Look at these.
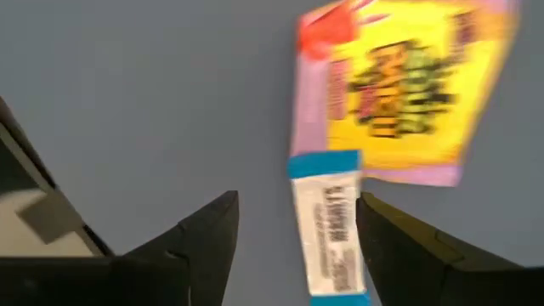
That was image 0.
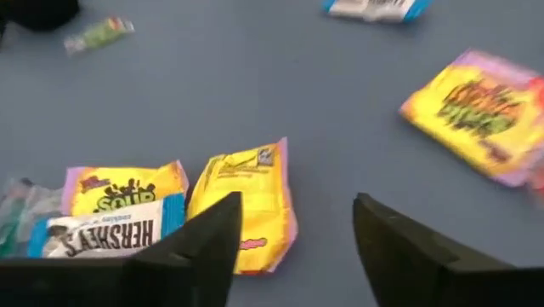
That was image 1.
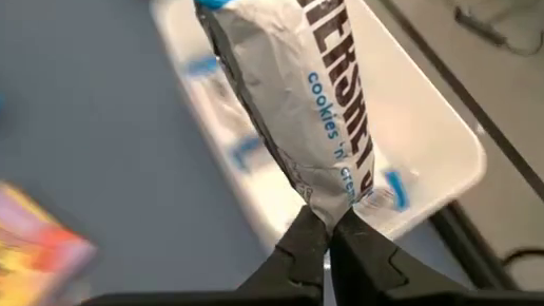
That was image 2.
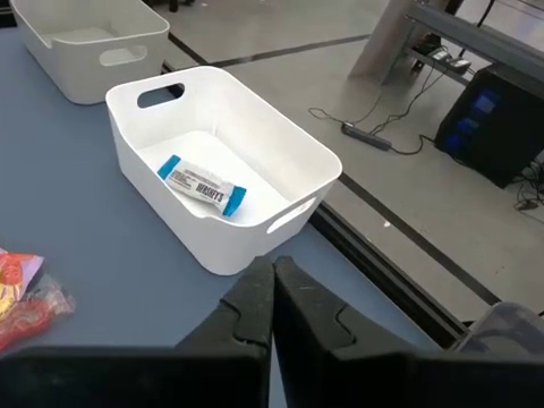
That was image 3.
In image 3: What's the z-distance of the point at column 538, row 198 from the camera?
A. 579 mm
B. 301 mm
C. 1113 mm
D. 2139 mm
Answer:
D. 2139 mm
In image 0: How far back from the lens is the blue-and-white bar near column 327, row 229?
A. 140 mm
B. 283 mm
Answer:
A. 140 mm
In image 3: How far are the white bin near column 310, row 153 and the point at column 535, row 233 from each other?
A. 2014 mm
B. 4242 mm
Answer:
A. 2014 mm
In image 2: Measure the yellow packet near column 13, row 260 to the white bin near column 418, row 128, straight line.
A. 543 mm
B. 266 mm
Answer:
B. 266 mm
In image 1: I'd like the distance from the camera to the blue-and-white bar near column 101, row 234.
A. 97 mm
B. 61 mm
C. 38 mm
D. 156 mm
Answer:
D. 156 mm
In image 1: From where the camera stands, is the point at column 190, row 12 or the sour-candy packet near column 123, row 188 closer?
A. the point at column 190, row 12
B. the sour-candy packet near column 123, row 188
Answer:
B. the sour-candy packet near column 123, row 188
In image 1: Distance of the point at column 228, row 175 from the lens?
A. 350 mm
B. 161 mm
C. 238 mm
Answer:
B. 161 mm
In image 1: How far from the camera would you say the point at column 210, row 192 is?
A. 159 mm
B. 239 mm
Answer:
A. 159 mm
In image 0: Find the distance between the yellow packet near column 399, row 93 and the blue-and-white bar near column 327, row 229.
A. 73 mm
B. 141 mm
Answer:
A. 73 mm
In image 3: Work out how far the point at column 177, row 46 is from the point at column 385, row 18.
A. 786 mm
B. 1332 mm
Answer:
B. 1332 mm
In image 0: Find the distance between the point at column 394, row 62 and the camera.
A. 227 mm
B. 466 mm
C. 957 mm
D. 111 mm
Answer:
D. 111 mm
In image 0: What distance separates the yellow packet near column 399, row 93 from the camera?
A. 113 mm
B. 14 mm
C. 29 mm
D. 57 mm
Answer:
A. 113 mm
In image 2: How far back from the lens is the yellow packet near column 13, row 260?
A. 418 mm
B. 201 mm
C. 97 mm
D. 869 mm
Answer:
B. 201 mm
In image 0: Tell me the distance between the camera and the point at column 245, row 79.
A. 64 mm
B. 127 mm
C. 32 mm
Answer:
B. 127 mm
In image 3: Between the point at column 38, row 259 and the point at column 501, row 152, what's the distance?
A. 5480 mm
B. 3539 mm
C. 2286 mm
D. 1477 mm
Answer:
C. 2286 mm
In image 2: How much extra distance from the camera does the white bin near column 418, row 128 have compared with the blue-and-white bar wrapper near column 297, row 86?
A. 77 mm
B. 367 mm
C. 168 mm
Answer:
C. 168 mm
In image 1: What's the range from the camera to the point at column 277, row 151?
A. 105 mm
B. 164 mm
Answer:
B. 164 mm
